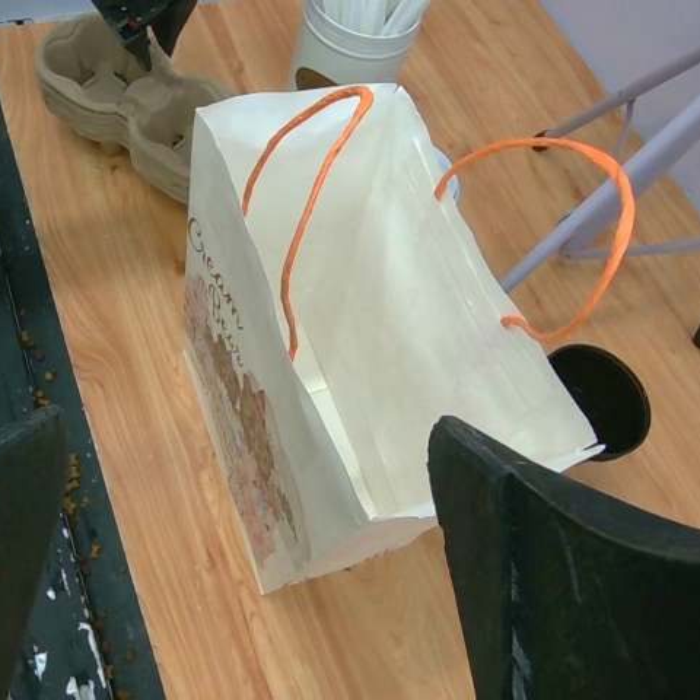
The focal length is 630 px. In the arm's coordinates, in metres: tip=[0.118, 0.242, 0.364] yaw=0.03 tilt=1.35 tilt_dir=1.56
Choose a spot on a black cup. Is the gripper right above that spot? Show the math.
Black cup: at (603, 385)
Where the gripper would land: (186, 585)
Offset right in the image ≈ 0.311 m
Offset up in the image ≈ 0.141 m
Image right, in the arm's axes = (cos(yaw), sin(yaw)) = (cos(0.03), sin(0.03)) = (1.000, 0.030)
Image up, in the arm's axes = (-sin(yaw), cos(yaw)) = (-0.030, 1.000)
Move = offset right × image right + offset up × image up = 0.311 × (1.000, 0.030) + 0.141 × (-0.030, 1.000) = (0.307, 0.150) m
Target = tip + move = (0.118, 0.242) + (0.307, 0.150) = (0.425, 0.392) m
Length of the move = √(0.307² + 0.150²) = 0.342 m
Lined up (within 0.02 m)? 0.342 ≥ 0.02, so no
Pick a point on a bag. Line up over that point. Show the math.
Bag: at (366, 339)
Where the gripper would land: (186, 585)
Offset right in the image ≈ 0.115 m
Offset up in the image ≈ 0.156 m
Image right, in the arm's axes = (cos(yaw), sin(yaw)) = (cos(0.03), sin(0.03)) = (1.000, 0.030)
Image up, in the arm's axes = (-sin(yaw), cos(yaw)) = (-0.030, 1.000)
Move = offset right × image right + offset up × image up = 0.115 × (1.000, 0.030) + 0.156 × (-0.030, 1.000) = (0.110, 0.159) m
Target = tip + move = (0.118, 0.242) + (0.110, 0.159) = (0.228, 0.401) m
Length of the move = √(0.110² + 0.159²) = 0.193 m
Already lined up (within 0.02 m)? 0.193 ≥ 0.02, so no
